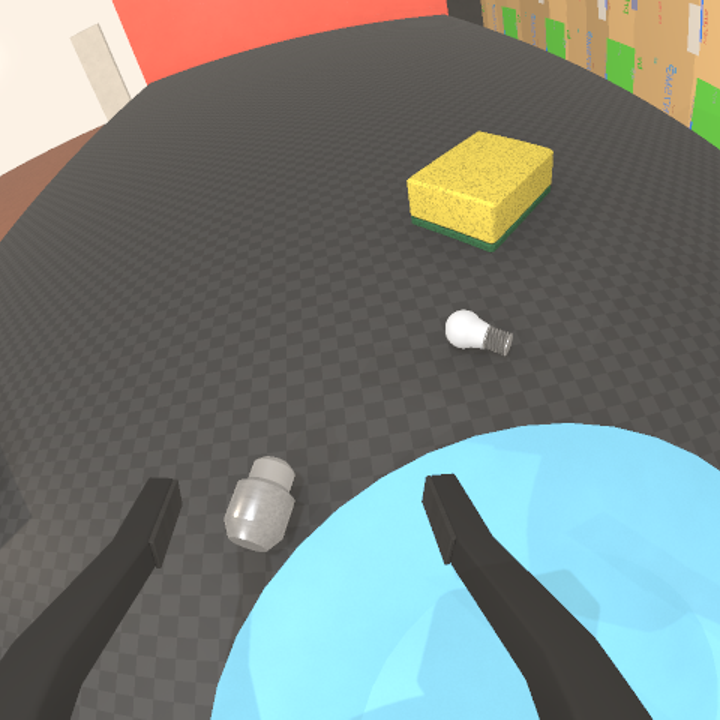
left or right from the jaws to the sponge seen at (480, 189)	right
the bulb forward separation from the fingertips along the approach axis	8.5 centimeters
finger-to-plug gap	3.9 centimeters
point (87, 422) fingertip range	17.5 centimeters
the bulb lateral offset from the gripper axis	8.4 centimeters to the right
measured fingertip distance to point (212, 570)	7.5 centimeters
